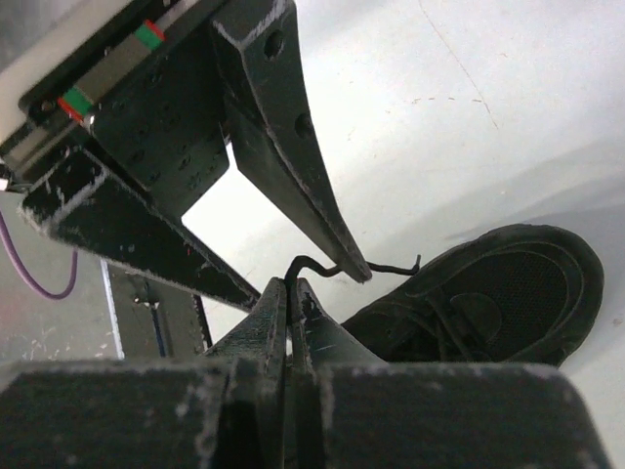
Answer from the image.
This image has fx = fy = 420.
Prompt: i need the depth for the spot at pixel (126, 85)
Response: around 9.8 cm

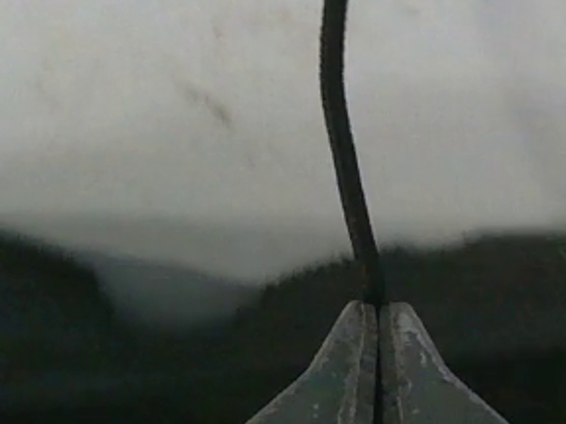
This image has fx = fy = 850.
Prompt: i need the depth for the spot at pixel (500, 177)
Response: around 18.2 cm

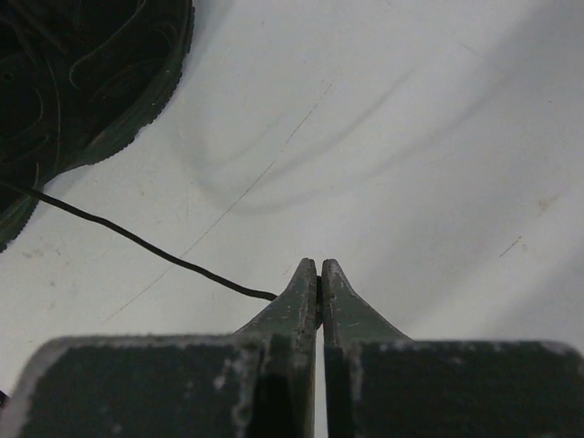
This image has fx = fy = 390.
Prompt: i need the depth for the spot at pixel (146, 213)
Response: around 30.6 cm

